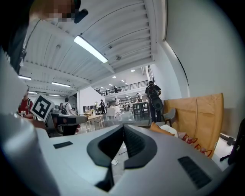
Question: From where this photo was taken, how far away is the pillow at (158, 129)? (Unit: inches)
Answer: That's 31.3 inches.

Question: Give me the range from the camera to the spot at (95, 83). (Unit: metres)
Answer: Maybe 3.406 metres.

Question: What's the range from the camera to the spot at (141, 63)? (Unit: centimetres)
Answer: About 225.5 centimetres from the camera.

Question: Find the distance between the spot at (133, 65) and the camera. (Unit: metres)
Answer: The depth is 2.397 metres.

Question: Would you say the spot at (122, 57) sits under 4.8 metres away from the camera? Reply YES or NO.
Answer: YES.

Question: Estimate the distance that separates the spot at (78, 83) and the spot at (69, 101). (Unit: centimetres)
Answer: About 236.8 centimetres apart.

